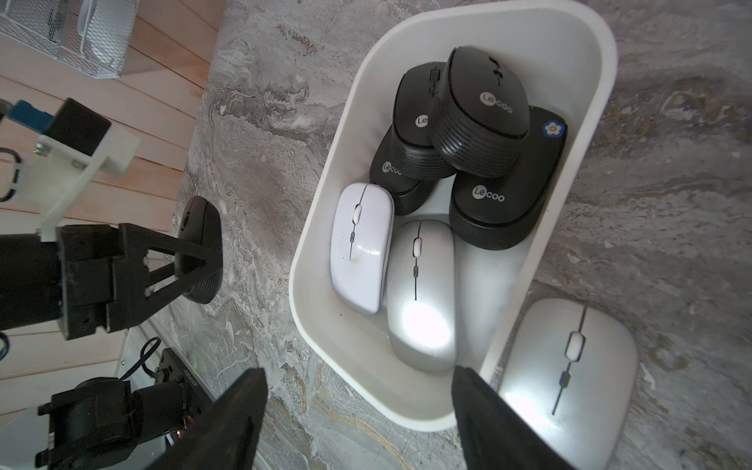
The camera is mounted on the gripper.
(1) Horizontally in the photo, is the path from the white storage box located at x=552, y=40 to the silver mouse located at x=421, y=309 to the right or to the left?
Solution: left
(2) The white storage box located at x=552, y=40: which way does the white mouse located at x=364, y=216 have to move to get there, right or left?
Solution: right
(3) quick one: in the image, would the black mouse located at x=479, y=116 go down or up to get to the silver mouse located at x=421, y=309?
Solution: down
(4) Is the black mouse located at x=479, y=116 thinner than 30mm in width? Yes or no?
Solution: no
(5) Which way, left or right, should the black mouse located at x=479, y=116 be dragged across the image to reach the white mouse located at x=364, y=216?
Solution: left
